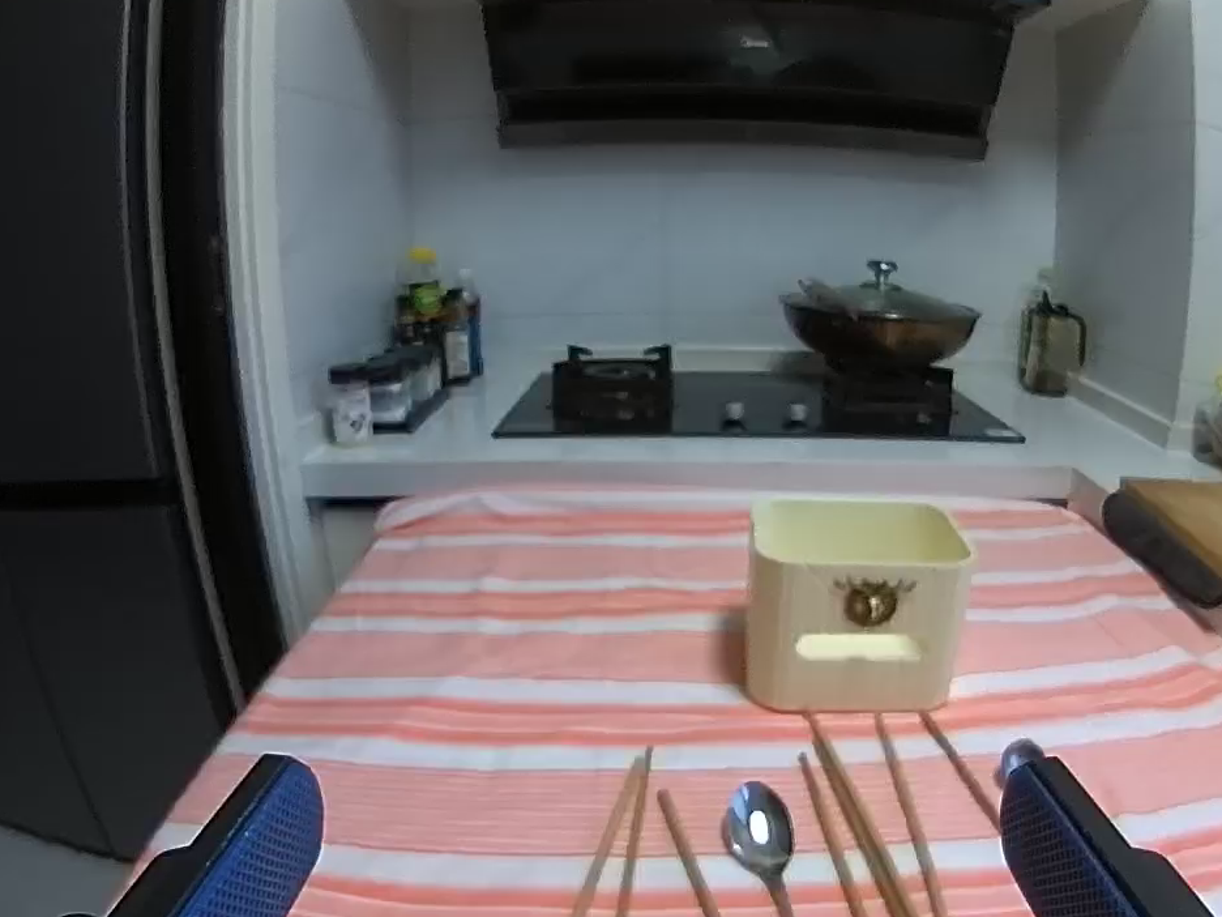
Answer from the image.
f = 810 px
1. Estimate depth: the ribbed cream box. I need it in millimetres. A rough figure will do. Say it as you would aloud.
Five hundred forty-five millimetres
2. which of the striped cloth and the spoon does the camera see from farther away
The striped cloth
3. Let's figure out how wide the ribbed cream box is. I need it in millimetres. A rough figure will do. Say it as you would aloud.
One hundred fifty-eight millimetres
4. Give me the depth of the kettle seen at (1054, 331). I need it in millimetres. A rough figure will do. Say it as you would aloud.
One thousand three hundred thirty-three millimetres
